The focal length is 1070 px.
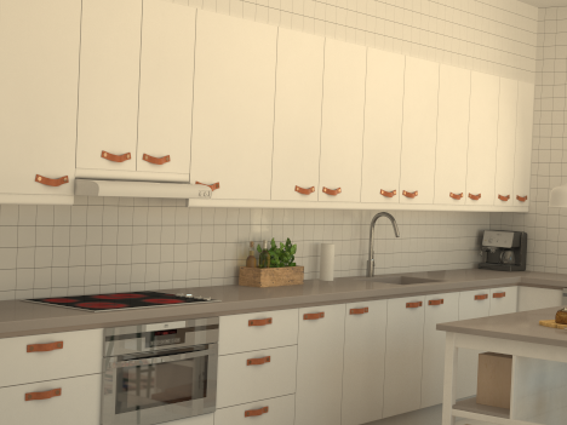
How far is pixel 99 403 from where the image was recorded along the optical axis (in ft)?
15.0

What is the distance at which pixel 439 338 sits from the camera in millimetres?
6618

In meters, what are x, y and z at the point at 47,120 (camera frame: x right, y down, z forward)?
(-0.98, -0.38, 4.58)

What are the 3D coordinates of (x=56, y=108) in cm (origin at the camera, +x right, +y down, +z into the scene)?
(-95, -44, 461)

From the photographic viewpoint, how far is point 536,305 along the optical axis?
7295mm

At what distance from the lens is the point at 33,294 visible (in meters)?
4.98

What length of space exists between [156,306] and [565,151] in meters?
4.04

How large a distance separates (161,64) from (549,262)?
154 inches

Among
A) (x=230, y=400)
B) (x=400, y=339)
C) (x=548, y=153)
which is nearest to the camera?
(x=230, y=400)

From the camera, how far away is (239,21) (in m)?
5.43

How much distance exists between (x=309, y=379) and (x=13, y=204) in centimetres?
193

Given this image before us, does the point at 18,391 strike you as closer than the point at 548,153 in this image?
Yes

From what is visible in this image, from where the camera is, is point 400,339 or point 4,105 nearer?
point 4,105

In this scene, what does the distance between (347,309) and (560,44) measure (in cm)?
311

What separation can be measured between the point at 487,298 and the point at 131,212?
2746mm

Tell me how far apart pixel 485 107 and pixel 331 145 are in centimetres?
176

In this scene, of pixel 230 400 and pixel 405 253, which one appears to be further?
pixel 405 253

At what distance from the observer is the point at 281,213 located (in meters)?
6.27

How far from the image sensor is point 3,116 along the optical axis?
441 centimetres

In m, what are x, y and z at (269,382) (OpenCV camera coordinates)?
(-0.07, 0.85, 5.40)

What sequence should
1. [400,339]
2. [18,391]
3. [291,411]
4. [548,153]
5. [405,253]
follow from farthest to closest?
[548,153] > [405,253] > [400,339] > [291,411] > [18,391]

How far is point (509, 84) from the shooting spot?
7.61 metres

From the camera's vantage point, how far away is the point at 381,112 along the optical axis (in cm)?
641
